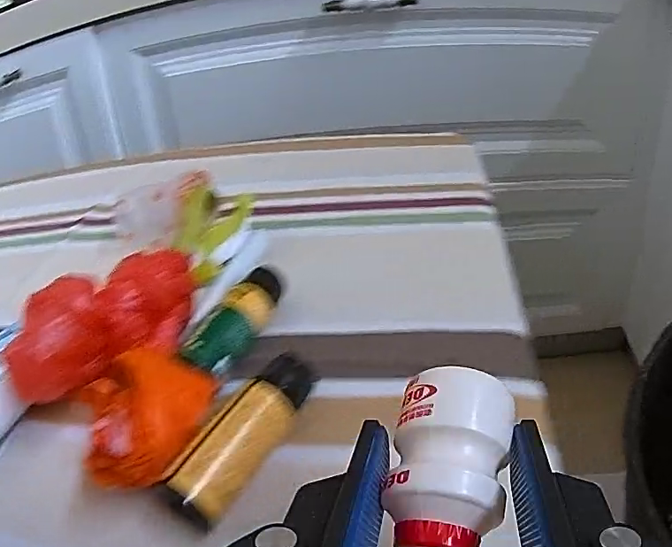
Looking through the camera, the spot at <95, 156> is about 30.7 inches away.
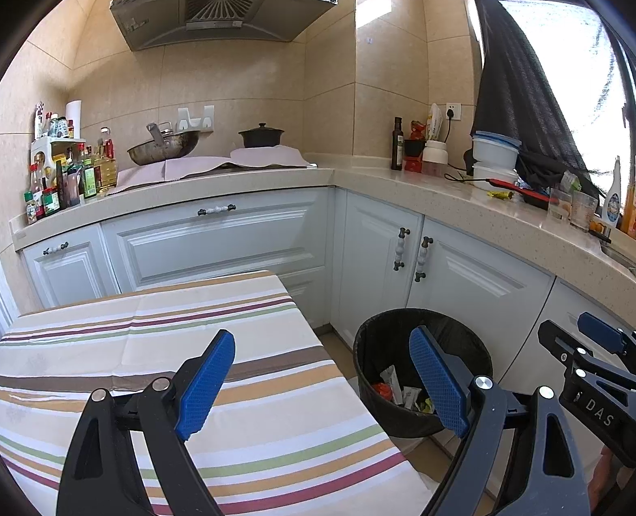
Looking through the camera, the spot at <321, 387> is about 10.2 inches away.
